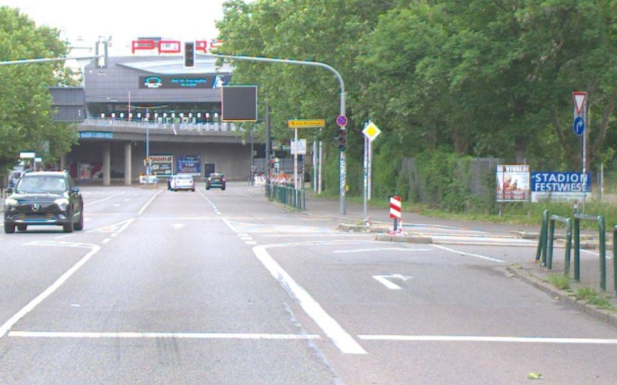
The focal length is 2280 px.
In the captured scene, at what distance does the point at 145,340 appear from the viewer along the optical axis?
20.8 m

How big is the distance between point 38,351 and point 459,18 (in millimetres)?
61451

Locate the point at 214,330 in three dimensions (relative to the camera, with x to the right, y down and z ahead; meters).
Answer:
(-0.92, 1.35, 22.30)

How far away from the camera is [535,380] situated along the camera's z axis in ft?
57.5

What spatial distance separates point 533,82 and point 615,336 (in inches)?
2119

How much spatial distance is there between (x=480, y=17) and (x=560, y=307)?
176 ft

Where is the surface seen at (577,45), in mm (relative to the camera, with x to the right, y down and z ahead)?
(8614, -4696, 73649)

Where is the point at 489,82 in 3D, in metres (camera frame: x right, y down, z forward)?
(6.21, -3.75, 78.83)

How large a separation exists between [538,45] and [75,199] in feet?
66.6

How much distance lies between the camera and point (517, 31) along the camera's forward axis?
251 feet

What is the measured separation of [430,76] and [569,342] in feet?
183

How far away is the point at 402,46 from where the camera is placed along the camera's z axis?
77629 millimetres

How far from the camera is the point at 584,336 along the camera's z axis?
2247 cm

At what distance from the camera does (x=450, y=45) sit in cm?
7515

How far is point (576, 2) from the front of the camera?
2832 inches

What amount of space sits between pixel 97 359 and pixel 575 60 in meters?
58.3

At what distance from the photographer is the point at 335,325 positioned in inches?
918

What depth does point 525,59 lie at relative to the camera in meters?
74.7
